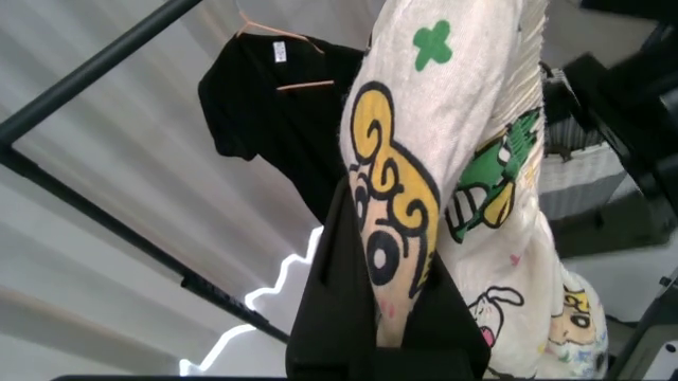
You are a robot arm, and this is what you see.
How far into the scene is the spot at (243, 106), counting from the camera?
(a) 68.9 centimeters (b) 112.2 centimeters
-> (a) 68.9 centimeters
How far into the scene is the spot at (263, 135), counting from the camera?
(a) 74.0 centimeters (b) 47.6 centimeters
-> (a) 74.0 centimeters
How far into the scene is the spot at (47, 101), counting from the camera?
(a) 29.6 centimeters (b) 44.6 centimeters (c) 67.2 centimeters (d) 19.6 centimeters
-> (b) 44.6 centimeters
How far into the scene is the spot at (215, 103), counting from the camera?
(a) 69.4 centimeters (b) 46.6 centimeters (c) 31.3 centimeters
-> (a) 69.4 centimeters
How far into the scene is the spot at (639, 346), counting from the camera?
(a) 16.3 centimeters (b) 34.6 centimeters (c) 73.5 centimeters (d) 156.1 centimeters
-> (b) 34.6 centimeters
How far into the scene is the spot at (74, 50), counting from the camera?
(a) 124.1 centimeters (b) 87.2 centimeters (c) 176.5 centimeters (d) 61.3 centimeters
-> (b) 87.2 centimeters
